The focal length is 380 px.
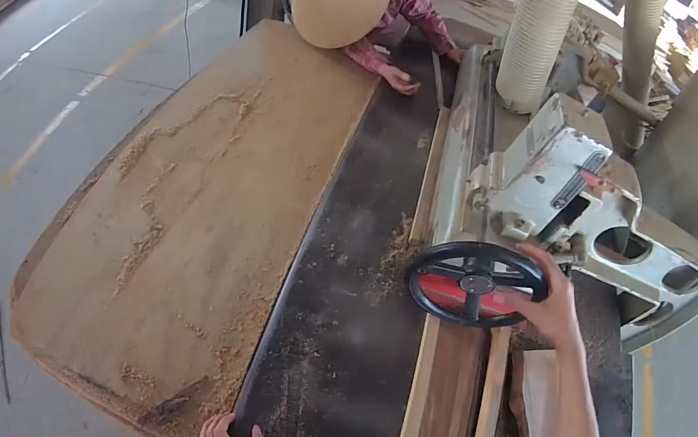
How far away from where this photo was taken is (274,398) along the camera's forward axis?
0.591 m

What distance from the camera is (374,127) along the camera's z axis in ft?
3.408

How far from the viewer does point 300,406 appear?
0.589 m

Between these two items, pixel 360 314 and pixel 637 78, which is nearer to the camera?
pixel 360 314

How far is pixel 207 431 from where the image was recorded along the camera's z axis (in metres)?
0.512

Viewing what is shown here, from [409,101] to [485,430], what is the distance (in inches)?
36.40

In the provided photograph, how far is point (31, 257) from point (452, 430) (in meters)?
0.948

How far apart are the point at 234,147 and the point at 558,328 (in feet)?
2.667

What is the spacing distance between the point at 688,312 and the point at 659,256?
0.308 m

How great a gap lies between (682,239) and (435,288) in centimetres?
62.3

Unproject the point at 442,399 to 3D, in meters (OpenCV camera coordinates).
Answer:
(0.165, 0.324, 0.615)

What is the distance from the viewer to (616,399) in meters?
0.670

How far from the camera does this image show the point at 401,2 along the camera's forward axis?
1.255 meters

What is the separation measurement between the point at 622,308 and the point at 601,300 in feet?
0.269

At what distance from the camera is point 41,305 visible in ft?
1.856

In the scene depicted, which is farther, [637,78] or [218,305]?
[637,78]

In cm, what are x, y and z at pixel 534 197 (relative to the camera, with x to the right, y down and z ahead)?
(31.8, -4.0, 60.5)

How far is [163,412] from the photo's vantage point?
540 millimetres

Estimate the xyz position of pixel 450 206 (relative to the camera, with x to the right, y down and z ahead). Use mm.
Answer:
(198, -25, 727)

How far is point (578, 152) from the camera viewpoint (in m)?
0.507
